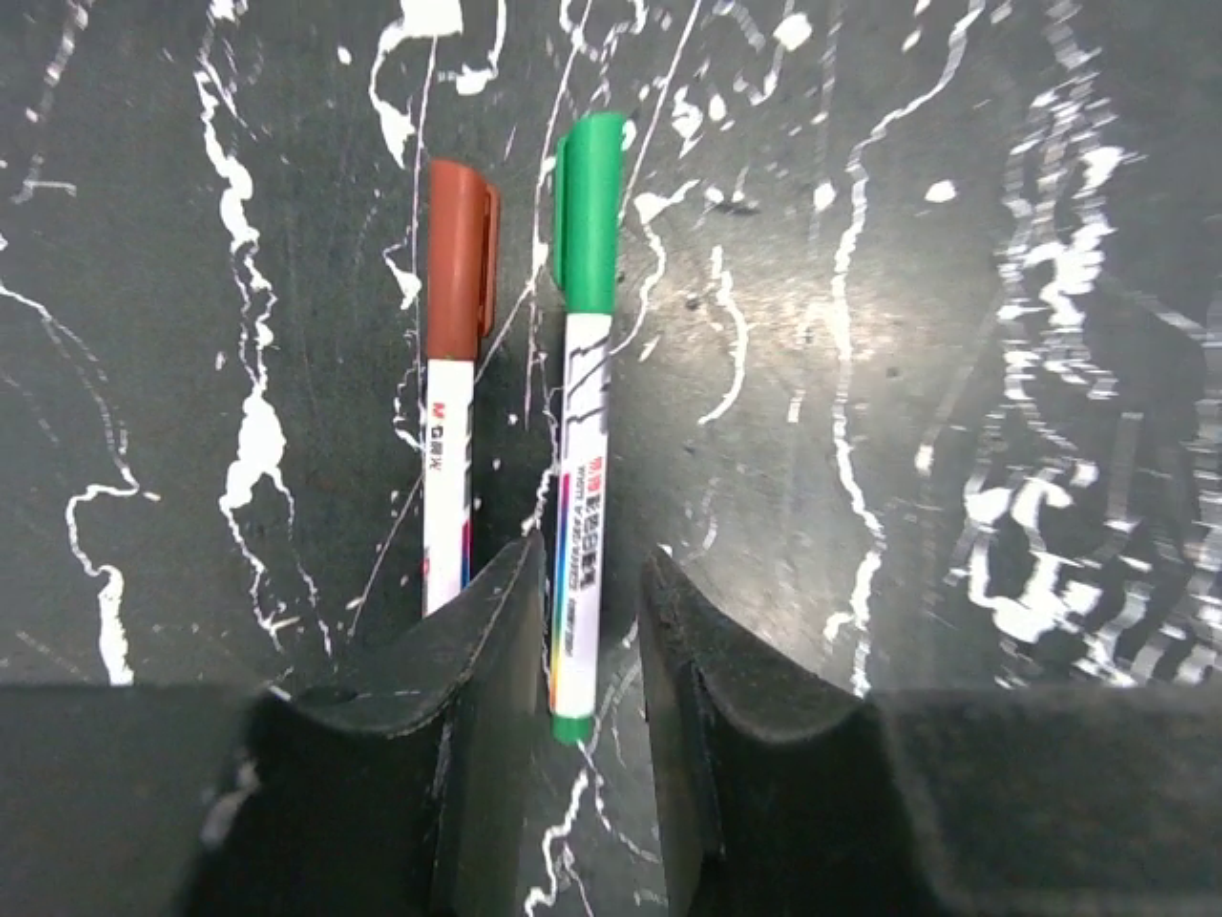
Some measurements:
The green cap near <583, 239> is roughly 1.3 cm across.
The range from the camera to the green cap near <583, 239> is 16.0 cm.
